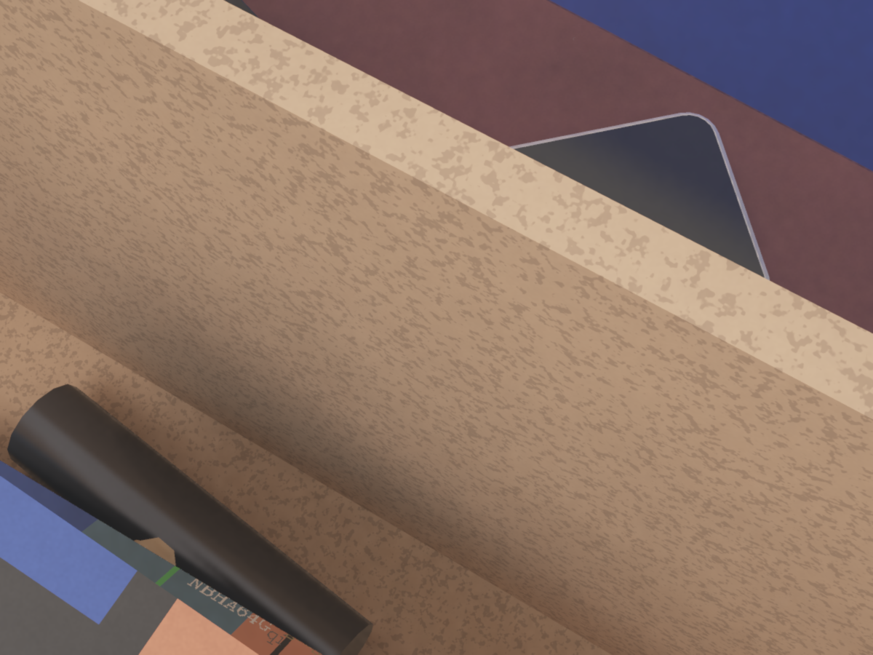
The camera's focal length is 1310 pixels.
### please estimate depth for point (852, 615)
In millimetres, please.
about 224 millimeters

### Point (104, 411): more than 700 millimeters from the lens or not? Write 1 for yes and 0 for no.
0

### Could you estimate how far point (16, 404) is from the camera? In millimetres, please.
about 391 millimeters

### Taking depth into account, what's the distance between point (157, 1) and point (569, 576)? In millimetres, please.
about 179 millimeters

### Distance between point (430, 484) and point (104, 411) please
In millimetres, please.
about 112 millimeters

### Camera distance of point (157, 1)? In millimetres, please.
about 184 millimeters

